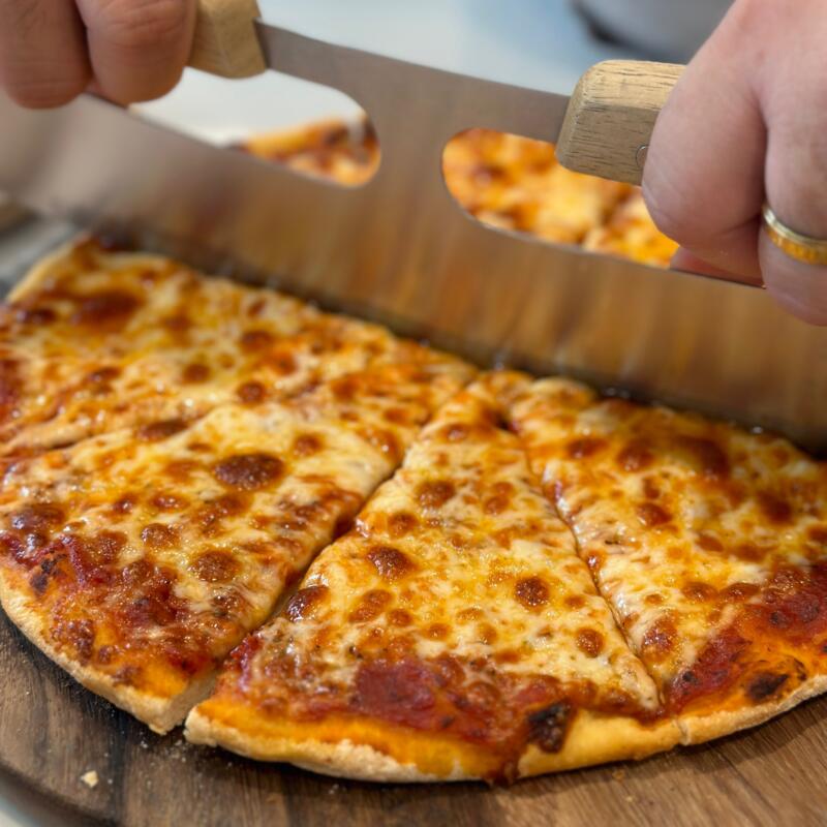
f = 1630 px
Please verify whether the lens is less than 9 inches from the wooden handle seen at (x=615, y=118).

no

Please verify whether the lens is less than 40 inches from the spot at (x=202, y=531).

yes

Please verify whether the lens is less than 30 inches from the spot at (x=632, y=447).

yes

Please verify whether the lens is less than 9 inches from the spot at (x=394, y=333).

no

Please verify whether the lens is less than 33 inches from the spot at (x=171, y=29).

yes

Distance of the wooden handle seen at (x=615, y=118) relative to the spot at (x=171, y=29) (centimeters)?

about 11.5 centimeters

